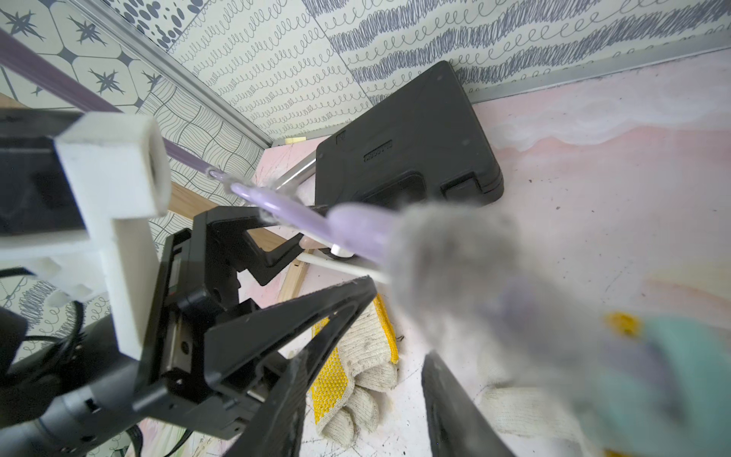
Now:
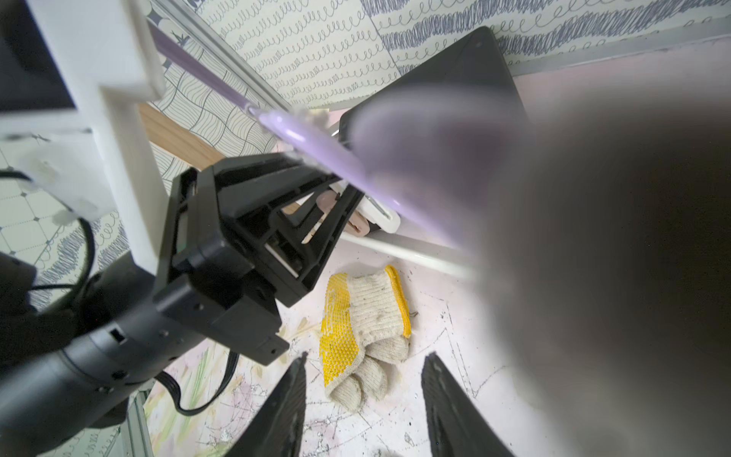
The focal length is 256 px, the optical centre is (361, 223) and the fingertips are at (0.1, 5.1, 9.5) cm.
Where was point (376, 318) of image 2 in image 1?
[363, 346]
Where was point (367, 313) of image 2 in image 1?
[354, 342]
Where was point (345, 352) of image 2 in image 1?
[335, 385]
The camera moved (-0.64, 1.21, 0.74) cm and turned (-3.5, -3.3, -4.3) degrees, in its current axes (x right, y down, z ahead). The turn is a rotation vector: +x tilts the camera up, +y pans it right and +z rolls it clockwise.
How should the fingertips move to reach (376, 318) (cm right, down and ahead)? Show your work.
Same point in image 1: (363, 346)
Lens distortion: small, but non-square pixels can throw off triangulation
Estimated depth ≈ 28.7 cm
Right of the camera ≈ 1.6 cm
Down from the camera ≈ 9.9 cm
Offset = (right, down, depth) - fingertips = (1.6, 9.9, 28.7) - (0.1, 5.1, 9.5) = (1.5, 4.8, 19.2) cm
Would the fingertips close on that exact spot? no
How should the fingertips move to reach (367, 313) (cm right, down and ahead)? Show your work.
Same point in image 1: (354, 342)
Lens distortion: small, but non-square pixels can throw off triangulation
Estimated depth ≈ 29.3 cm
Right of the camera ≈ 0.7 cm
Down from the camera ≈ 9.6 cm
Offset = (right, down, depth) - fingertips = (0.7, 9.6, 29.3) - (0.1, 5.1, 9.5) = (0.6, 4.5, 19.8) cm
Would the fingertips close on that exact spot? no
